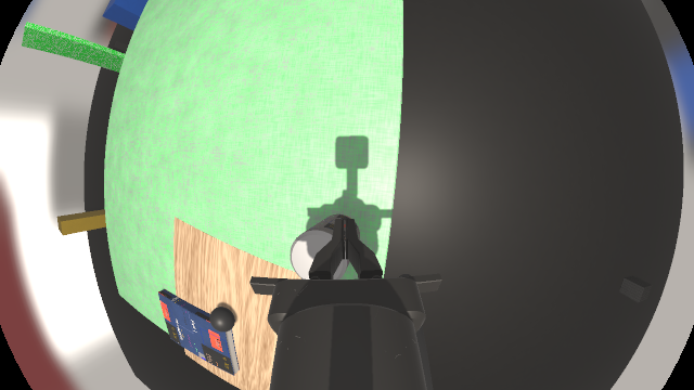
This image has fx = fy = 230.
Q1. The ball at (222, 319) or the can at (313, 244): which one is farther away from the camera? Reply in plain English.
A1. Checking the ball at (222, 319) against the can at (313, 244), the farther from the camera turns out to be the ball.

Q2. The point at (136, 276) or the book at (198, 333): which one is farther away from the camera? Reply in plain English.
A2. Checking the point at (136, 276) against the book at (198, 333), the farther from the camera turns out to be the point at (136, 276).

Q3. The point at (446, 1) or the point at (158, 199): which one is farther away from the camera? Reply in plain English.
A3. Checking the point at (446, 1) against the point at (158, 199), the farther from the camera turns out to be the point at (446, 1).

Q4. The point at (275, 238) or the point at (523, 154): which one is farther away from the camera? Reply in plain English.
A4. Checking the point at (275, 238) against the point at (523, 154), the farther from the camera turns out to be the point at (523, 154).

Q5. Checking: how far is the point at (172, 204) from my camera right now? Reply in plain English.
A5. From where the picture was taken, the point at (172, 204) is about 42.5 cm away.

